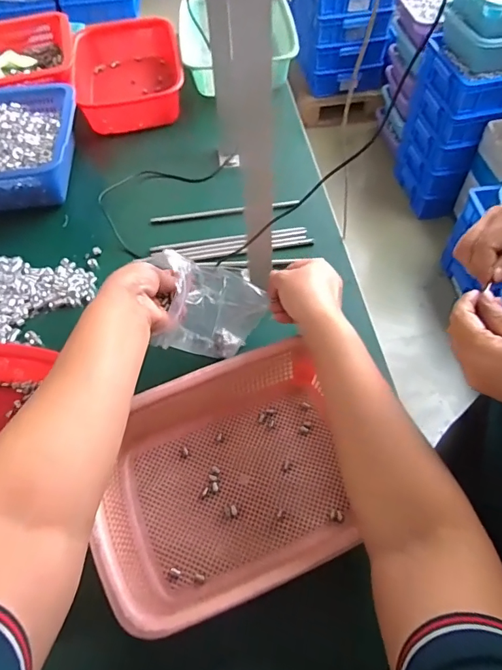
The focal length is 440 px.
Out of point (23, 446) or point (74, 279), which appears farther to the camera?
point (74, 279)

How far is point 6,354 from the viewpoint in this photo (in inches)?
22.49

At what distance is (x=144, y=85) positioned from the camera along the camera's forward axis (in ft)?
3.012

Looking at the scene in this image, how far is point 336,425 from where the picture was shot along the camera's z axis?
394 millimetres

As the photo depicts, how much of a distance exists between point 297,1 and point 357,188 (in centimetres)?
91.2

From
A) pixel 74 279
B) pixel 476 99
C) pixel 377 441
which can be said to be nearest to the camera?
pixel 377 441

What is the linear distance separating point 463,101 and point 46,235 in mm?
1345

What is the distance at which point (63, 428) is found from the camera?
326 millimetres

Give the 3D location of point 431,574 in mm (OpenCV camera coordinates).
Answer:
(115, 152, 282)

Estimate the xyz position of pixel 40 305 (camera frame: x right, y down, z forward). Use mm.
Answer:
(-304, -43, 642)

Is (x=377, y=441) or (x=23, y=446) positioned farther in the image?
(x=377, y=441)

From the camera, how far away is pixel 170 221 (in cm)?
71.6

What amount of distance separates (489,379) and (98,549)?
35.5cm

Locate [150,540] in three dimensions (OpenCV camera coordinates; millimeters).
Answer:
(-104, 212, 459)

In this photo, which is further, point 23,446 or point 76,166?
point 76,166

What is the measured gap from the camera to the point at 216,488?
1.606ft

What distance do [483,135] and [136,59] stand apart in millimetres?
1140

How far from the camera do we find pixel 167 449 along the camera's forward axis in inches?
20.11

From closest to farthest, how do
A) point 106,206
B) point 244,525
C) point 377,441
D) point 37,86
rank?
point 377,441
point 244,525
point 106,206
point 37,86

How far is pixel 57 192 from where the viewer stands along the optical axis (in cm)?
72.3

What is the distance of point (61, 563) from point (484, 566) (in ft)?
0.886

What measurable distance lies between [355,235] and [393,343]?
0.958 m

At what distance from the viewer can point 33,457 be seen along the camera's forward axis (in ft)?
1.002
